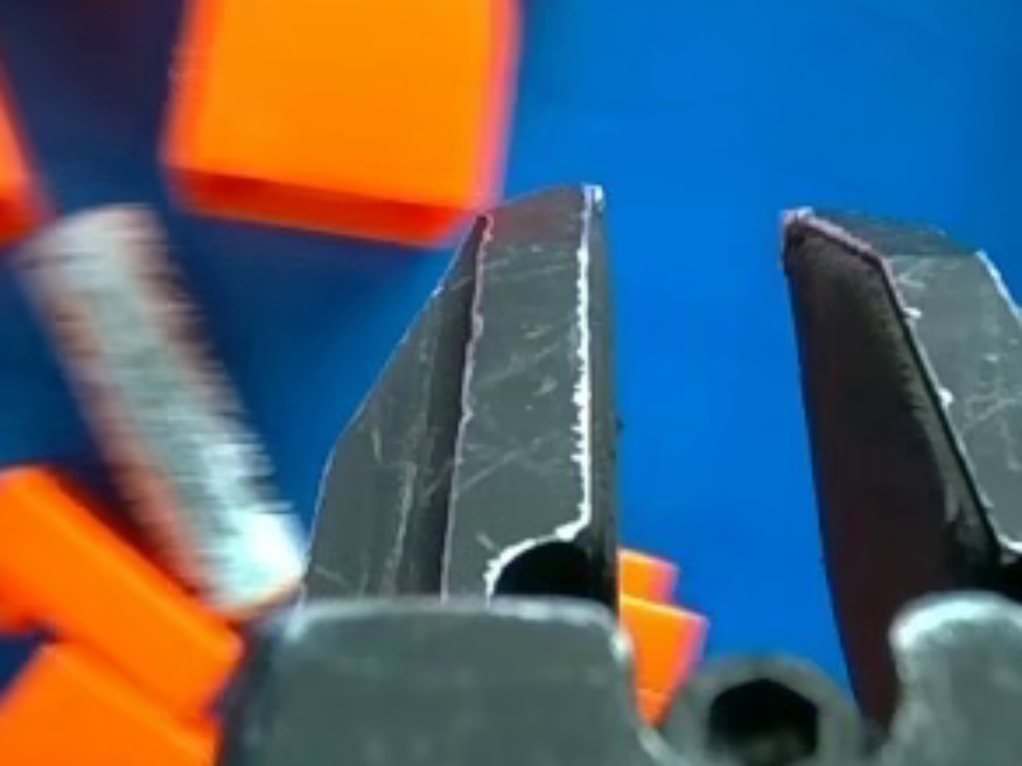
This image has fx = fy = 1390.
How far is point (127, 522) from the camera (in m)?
0.152
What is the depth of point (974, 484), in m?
0.069
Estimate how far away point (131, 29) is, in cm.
16.4
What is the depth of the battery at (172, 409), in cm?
15.6
